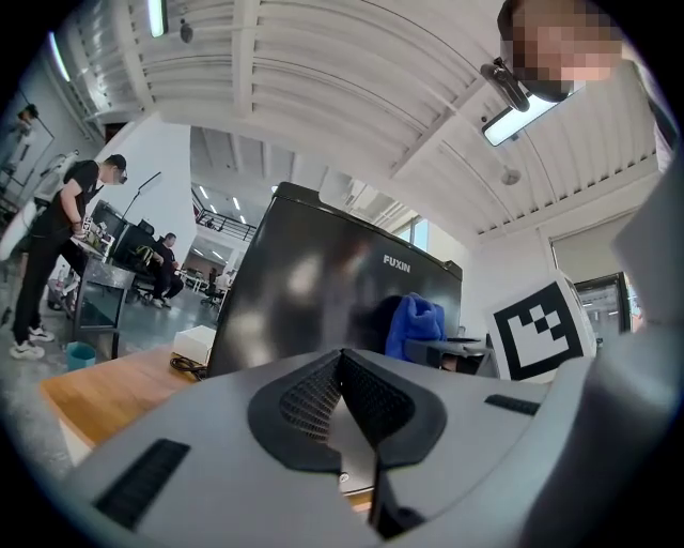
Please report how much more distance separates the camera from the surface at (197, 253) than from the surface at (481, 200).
roughly 3.57 metres

